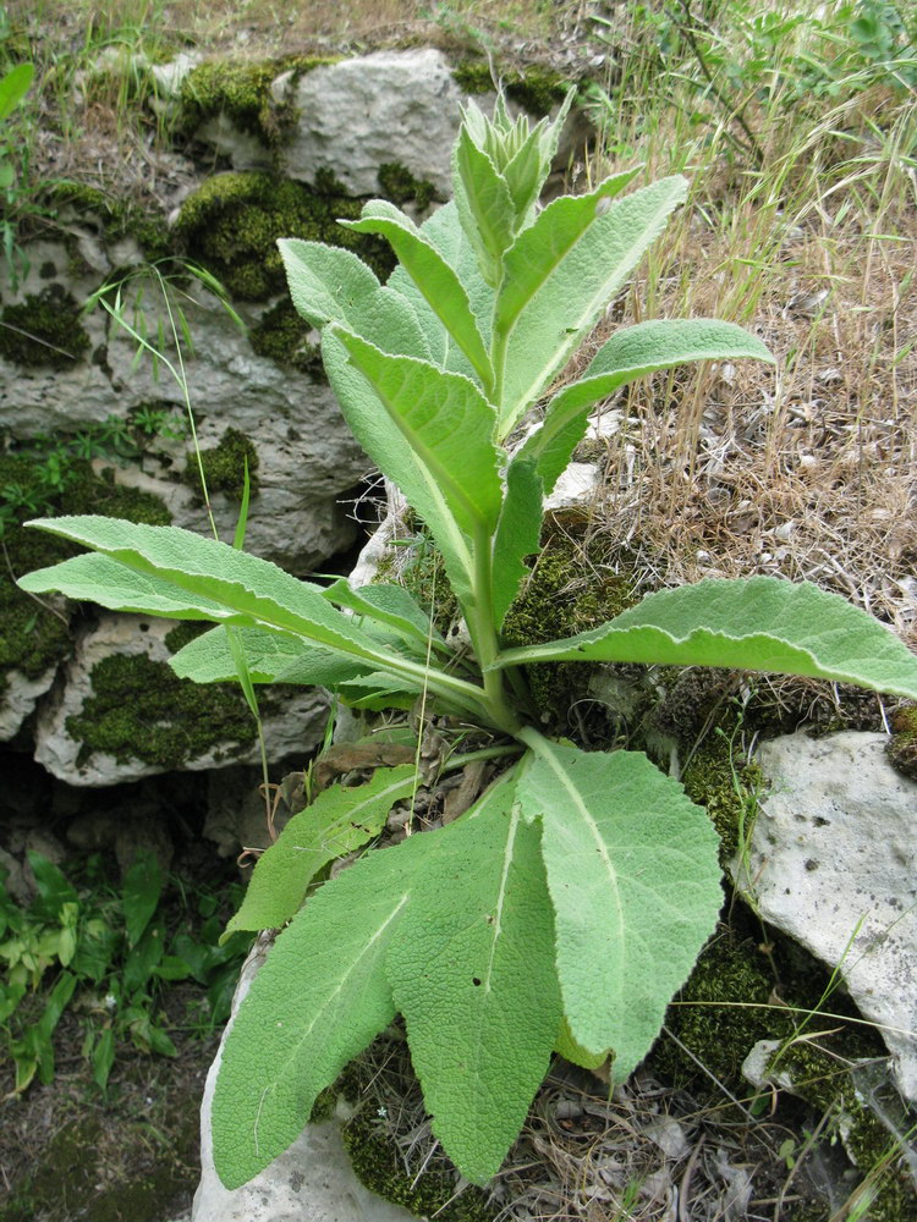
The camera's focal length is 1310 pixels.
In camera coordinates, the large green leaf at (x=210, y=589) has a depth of 79 centimeters.
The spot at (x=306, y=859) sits 94 centimeters from the camera.
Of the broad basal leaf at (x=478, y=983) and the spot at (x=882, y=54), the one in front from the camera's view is the broad basal leaf at (x=478, y=983).
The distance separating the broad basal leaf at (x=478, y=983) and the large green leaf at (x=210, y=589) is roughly 29 centimeters.
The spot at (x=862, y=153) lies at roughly 118 centimeters from the camera.
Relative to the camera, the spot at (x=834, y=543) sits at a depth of 92 centimeters.
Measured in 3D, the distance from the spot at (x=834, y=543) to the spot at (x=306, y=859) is 43 centimeters.
